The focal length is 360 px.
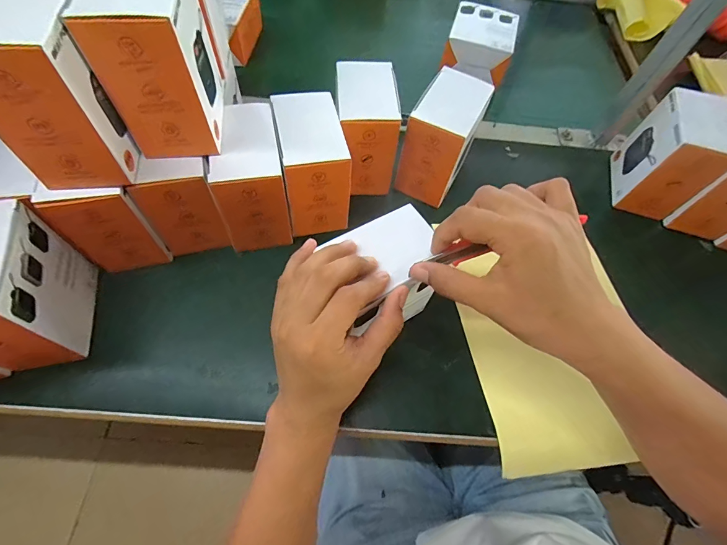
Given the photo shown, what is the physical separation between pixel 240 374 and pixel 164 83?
0.815ft

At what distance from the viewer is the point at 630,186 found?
1.504 ft

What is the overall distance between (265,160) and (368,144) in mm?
117

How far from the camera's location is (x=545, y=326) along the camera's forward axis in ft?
0.76

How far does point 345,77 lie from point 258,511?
405 millimetres

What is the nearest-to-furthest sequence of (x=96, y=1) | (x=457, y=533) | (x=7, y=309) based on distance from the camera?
(x=96, y=1) < (x=7, y=309) < (x=457, y=533)

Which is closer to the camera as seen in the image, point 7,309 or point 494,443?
point 7,309

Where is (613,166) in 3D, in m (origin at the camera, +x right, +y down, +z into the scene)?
(0.348, -0.148, 0.509)

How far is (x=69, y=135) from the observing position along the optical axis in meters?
0.26

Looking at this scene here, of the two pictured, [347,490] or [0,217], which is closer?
[0,217]

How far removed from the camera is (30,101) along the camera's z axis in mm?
232

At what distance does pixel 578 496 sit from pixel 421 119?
49.9 centimetres

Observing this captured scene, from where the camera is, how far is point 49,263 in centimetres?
30.7

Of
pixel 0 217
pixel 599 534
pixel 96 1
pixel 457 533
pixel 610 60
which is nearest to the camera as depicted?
pixel 96 1

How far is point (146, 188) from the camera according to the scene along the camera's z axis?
1.008 feet

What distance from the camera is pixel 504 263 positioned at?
238mm

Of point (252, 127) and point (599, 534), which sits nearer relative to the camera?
point (252, 127)

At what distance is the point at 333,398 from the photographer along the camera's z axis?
0.874 ft

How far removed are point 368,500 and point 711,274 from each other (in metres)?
0.51

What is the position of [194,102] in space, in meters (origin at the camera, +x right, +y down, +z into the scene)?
(-0.129, -0.129, 0.277)

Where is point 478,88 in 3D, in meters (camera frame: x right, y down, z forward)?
(0.125, -0.201, 0.398)

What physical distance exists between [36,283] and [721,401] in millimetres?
513

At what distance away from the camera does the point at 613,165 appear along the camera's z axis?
51.0cm
